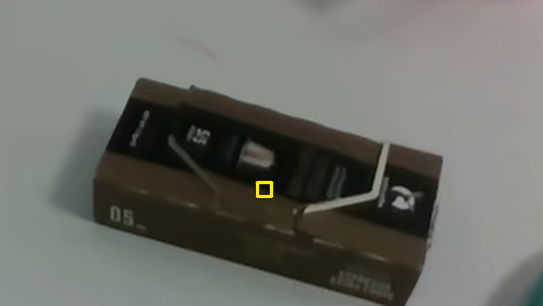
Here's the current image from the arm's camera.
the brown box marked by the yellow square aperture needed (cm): 8.8
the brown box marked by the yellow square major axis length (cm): 17.4
